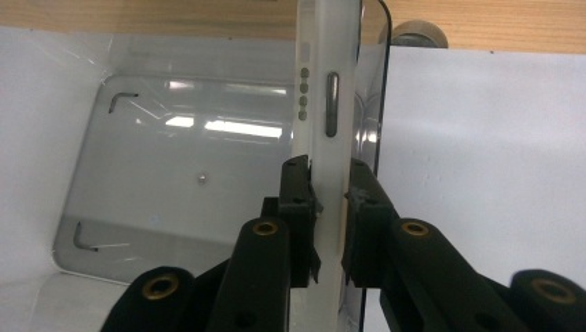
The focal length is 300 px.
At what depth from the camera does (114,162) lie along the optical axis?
9.46 inches

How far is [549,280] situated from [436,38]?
0.773 feet

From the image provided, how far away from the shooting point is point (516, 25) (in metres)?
0.240

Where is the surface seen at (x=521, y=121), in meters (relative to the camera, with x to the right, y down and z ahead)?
(0.158, -0.031, 0.205)

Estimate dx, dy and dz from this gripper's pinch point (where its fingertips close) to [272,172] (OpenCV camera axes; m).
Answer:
(-0.023, -0.002, 0.109)

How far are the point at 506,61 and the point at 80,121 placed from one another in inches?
13.31

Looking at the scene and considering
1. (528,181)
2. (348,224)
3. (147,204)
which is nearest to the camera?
(348,224)

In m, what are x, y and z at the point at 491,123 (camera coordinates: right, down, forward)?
(0.138, -0.029, 0.207)

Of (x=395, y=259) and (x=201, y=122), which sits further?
(x=201, y=122)

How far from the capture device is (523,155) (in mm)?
201

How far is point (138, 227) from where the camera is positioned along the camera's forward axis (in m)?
0.226

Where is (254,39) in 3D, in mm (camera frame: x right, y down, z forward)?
(-31, -103, 246)

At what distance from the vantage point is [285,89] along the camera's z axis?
23.3cm

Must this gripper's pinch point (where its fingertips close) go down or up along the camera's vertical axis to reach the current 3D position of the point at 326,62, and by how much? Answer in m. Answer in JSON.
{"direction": "up", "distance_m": 0.032}

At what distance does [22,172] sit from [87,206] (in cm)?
7.2

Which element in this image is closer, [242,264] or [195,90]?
[242,264]

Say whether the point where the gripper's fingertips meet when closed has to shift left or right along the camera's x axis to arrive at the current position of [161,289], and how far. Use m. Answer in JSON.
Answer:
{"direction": "left", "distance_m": 0.035}

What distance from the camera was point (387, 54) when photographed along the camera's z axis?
12.2 cm

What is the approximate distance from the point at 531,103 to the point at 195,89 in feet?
0.814

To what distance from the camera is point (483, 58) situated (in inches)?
8.59

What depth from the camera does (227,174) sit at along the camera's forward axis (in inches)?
8.86

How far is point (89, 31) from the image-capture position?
273 mm

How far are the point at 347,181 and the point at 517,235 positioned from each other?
0.566ft

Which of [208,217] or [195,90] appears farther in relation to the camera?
[195,90]

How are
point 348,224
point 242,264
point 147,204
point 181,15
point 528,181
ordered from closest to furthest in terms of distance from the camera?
1. point 242,264
2. point 348,224
3. point 528,181
4. point 147,204
5. point 181,15

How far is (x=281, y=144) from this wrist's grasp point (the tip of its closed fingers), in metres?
0.116

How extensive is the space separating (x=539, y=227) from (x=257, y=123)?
0.202 metres
